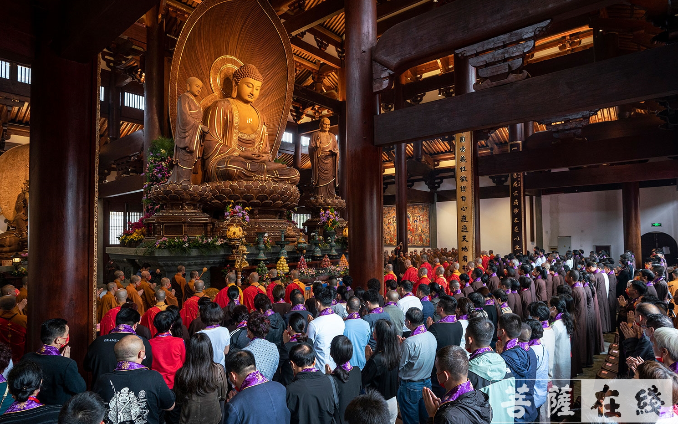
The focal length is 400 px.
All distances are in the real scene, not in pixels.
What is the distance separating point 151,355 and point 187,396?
67 centimetres

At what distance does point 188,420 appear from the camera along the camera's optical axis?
7.63ft

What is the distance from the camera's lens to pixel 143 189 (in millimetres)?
10323

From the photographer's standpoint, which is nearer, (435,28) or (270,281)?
(435,28)

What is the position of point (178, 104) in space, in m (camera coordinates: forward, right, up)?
(9.20, -3.68, 2.47)

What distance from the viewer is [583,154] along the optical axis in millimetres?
9988

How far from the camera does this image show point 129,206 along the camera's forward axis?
15383 millimetres

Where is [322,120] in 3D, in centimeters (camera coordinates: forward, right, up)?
(1224, -52, 275)

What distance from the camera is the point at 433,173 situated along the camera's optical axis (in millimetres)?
19452

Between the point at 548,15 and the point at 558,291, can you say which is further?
the point at 558,291

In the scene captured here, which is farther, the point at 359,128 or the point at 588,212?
the point at 588,212

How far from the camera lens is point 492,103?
15.9 feet

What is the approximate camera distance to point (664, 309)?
3.46 metres

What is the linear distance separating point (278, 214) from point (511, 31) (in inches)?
278

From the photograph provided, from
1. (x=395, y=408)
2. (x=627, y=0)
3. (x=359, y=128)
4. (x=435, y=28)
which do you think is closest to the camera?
(x=395, y=408)

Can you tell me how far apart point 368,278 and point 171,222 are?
15.6ft

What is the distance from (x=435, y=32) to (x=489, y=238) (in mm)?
16461

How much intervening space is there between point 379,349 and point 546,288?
5.21 m

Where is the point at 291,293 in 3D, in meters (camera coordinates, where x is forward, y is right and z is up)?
(4.10, -0.49, -0.84)

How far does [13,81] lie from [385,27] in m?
10.8

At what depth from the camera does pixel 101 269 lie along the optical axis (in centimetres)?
1390

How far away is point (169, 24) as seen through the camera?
11.4 m

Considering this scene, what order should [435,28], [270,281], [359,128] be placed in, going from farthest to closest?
1. [270,281]
2. [359,128]
3. [435,28]
